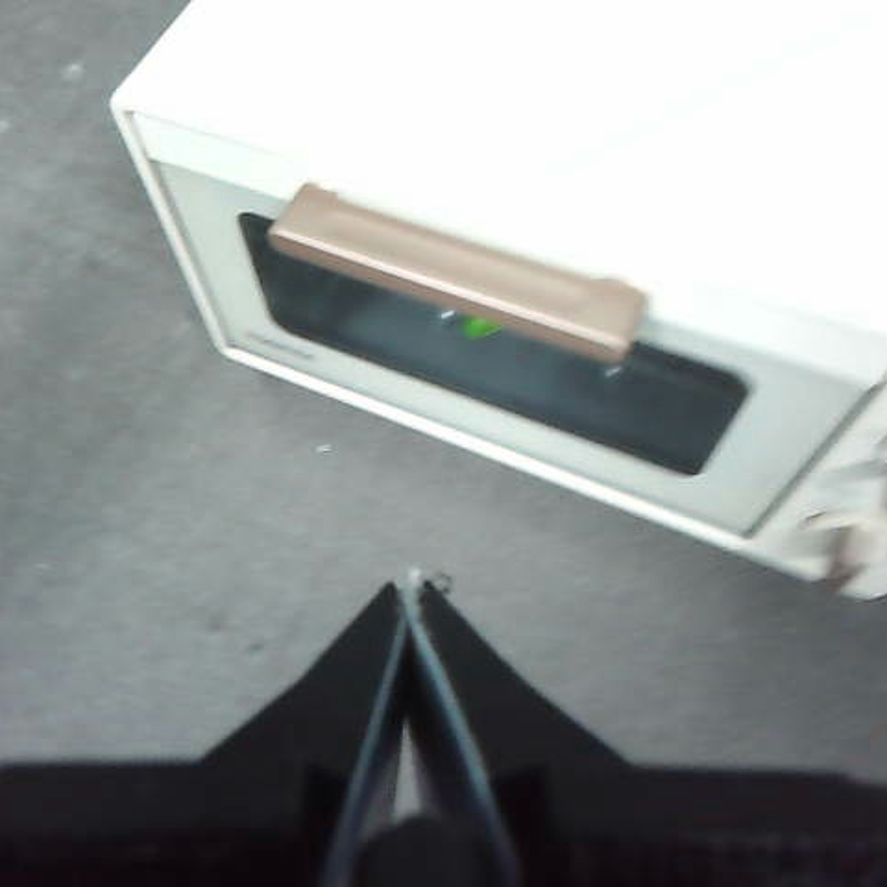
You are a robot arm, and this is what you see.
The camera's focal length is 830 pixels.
<question>What's the real length of the beige handle at <588, 315>, longest dimension?</question>
<answer>129mm</answer>
<question>Before I do anything, I need to know how wide the beige handle at <588, 315> is.</question>
<answer>25mm</answer>
<question>What's the z-distance of the beige handle at <588, 315> from the camera?</question>
<answer>274mm</answer>
